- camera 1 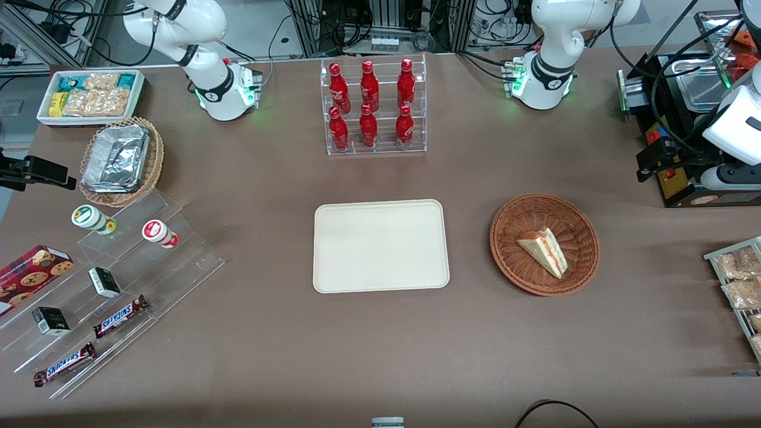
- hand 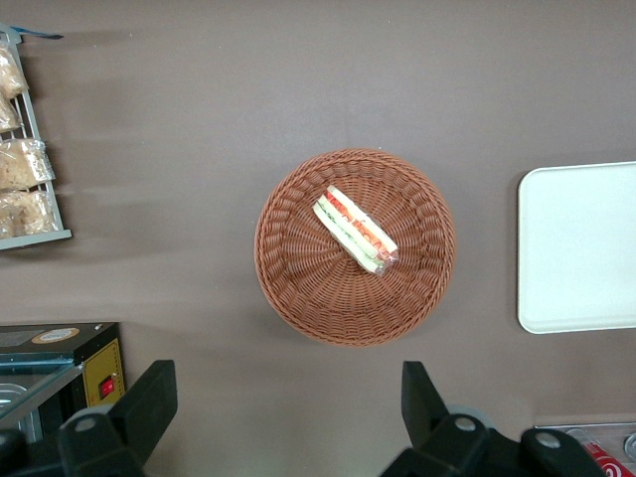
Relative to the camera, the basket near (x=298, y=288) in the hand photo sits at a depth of 0.612 meters.
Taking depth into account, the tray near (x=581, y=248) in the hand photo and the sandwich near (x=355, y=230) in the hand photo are 0.380 meters apart.
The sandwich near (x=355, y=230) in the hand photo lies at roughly 0.513 meters from the camera.
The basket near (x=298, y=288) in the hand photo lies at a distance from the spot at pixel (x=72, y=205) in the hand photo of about 0.387 meters.
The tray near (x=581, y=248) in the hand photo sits 0.607 meters from the camera.
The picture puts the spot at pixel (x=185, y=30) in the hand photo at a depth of 0.572 meters.
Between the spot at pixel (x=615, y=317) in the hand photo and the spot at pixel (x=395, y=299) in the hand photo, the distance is 0.364 meters.
